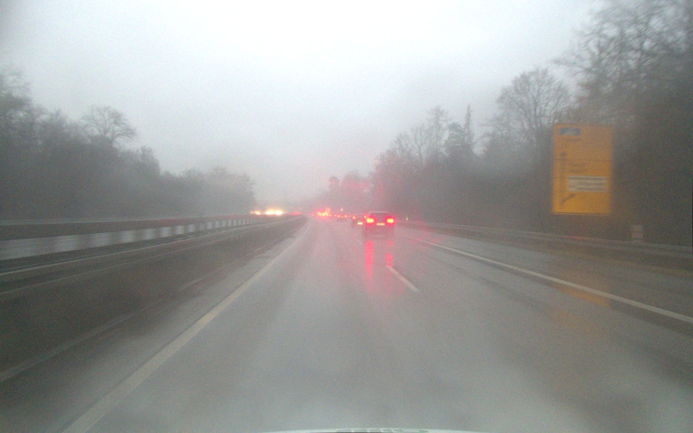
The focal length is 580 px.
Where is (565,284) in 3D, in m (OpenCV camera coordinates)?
(9.82, 3.11, 26.79)

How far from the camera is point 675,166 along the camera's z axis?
25656 mm

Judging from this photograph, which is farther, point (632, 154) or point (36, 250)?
point (632, 154)

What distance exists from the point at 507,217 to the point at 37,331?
2351cm

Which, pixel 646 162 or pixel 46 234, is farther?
pixel 646 162

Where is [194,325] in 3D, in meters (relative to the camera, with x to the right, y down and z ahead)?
(-2.06, 1.40, 7.61)

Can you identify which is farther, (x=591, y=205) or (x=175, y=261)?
(x=591, y=205)

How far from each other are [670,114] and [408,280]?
60.7 ft

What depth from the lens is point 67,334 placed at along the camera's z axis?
20.4 feet

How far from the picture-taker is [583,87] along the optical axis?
26440 mm

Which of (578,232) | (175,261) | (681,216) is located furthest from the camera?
(578,232)

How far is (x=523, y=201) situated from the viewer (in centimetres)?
2723

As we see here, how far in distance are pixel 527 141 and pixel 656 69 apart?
6.13 meters

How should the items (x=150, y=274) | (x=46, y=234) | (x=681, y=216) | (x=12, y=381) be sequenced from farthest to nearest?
1. (x=681, y=216)
2. (x=150, y=274)
3. (x=46, y=234)
4. (x=12, y=381)

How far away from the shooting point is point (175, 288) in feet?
32.6

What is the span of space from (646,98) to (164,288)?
941 inches

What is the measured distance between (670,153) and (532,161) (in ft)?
19.2

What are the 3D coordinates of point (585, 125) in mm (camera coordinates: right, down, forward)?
(10035, -3615, 25079)

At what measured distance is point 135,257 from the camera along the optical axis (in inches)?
404

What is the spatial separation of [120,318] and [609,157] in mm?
24458

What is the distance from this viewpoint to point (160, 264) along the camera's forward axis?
1060 centimetres

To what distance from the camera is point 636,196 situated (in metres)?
26.2

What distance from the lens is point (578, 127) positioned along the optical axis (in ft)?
87.8
